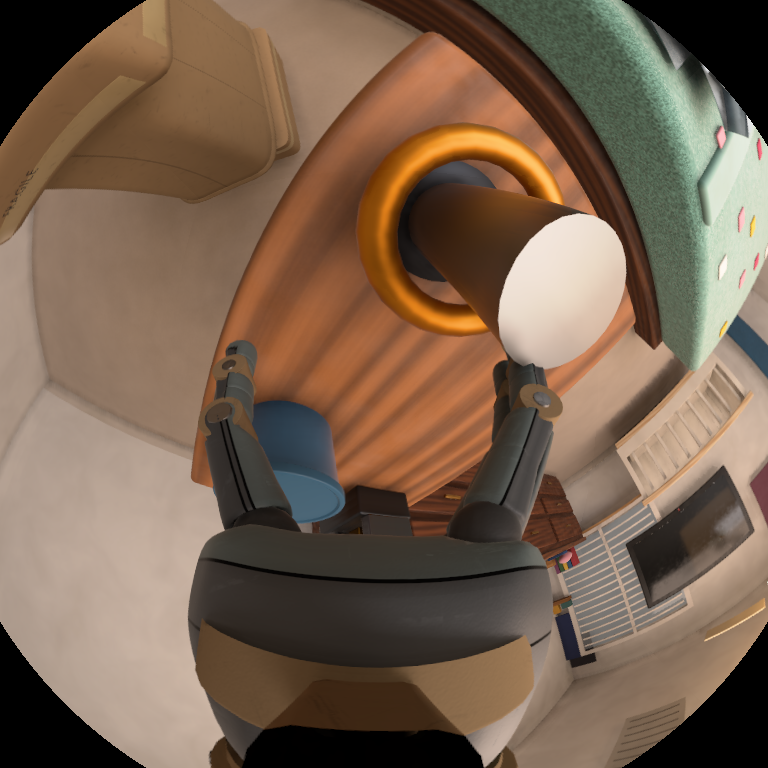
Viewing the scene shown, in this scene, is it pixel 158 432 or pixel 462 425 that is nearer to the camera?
pixel 462 425

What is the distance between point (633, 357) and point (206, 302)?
9.174 feet

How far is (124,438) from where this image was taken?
3.789 feet

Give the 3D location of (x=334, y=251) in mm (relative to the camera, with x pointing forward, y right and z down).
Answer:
(169, -34, -91)

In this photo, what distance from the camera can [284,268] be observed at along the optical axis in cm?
17.1

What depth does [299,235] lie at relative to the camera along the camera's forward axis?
0.157 meters

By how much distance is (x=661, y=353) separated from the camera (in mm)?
1584

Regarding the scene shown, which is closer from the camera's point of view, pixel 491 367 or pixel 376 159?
pixel 376 159

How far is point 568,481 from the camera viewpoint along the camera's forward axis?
3.078 meters

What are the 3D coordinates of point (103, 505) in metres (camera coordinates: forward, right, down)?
(0.824, -1.572, 0.681)

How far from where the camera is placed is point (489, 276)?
0.069 meters

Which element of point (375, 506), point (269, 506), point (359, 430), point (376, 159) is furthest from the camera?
point (375, 506)

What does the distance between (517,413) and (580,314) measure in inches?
1.67

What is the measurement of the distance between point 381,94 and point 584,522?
427.3cm

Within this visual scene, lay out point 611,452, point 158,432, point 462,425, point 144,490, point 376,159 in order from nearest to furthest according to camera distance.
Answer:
1. point 376,159
2. point 462,425
3. point 144,490
4. point 158,432
5. point 611,452

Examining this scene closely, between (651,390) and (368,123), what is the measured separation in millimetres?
3551

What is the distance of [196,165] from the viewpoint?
30.0 centimetres

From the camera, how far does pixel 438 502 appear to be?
4.192 feet

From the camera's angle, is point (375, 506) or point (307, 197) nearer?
point (307, 197)

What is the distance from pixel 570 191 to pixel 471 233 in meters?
0.175

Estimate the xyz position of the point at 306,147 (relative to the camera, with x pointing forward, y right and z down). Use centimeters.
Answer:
(60.0, -24.2, -74.0)

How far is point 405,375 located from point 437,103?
228mm

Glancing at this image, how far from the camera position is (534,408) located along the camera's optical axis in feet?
0.220
